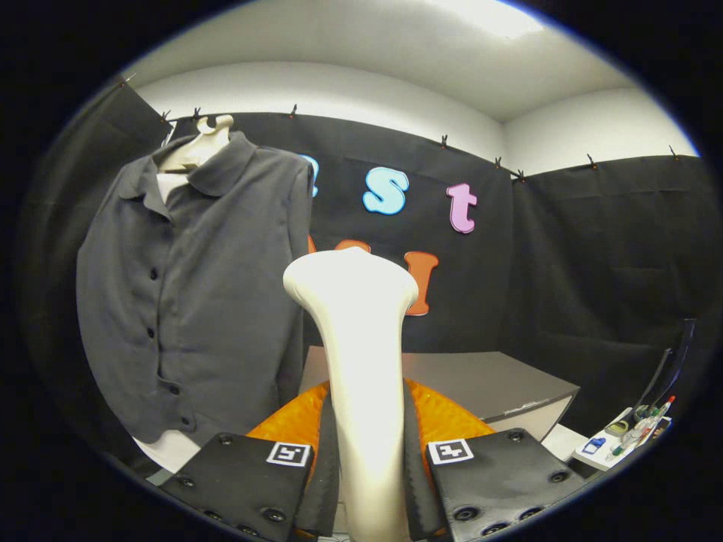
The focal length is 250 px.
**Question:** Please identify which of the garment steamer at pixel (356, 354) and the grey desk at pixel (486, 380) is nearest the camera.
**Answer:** When the garment steamer at pixel (356, 354) and the grey desk at pixel (486, 380) are compared by distance to the camera, the closer is the garment steamer.

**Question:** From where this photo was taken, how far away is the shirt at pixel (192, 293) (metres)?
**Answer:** The distance between the lens and the shirt at pixel (192, 293) is 0.280 metres.

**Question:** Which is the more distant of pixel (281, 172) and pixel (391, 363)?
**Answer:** For pixel (281, 172) versus pixel (391, 363), the deeper object is pixel (281, 172).

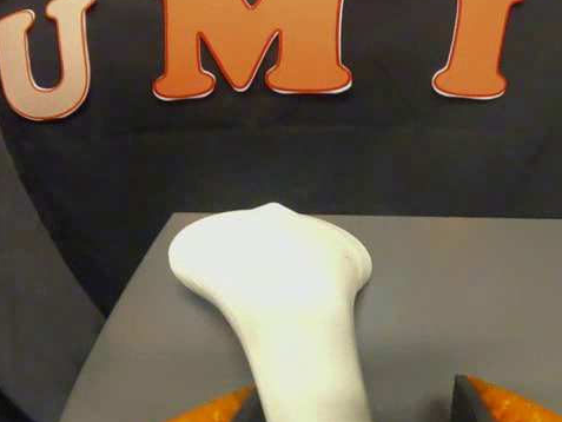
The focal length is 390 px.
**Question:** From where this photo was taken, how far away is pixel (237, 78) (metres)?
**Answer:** The distance between the lens and pixel (237, 78) is 0.684 metres.

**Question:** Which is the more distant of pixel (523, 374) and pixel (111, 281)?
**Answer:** For pixel (523, 374) versus pixel (111, 281), the deeper object is pixel (111, 281).

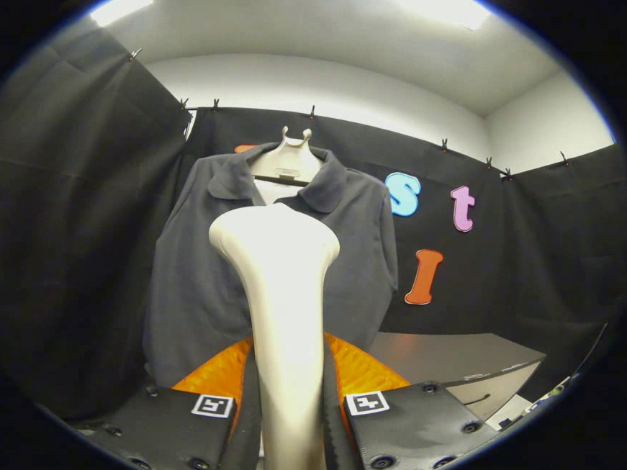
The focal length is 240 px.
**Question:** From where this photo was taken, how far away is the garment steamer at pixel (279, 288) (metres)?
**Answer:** The distance between the lens and the garment steamer at pixel (279, 288) is 0.116 metres.

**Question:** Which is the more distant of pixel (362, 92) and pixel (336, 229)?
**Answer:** For pixel (362, 92) versus pixel (336, 229), the deeper object is pixel (362, 92).

